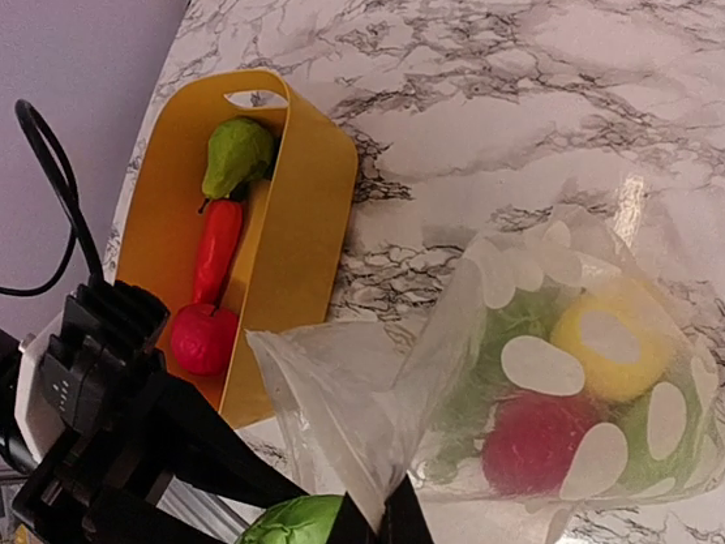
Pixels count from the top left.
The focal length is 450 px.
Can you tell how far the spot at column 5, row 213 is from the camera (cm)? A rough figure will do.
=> Roughly 58 centimetres.
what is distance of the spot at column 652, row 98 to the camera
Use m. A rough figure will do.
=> Roughly 0.27 metres.
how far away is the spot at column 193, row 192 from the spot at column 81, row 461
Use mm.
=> Roughly 379 millimetres.
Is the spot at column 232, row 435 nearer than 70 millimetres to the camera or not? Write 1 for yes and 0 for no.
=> 0
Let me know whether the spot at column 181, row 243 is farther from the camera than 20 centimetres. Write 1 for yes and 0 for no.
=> 1
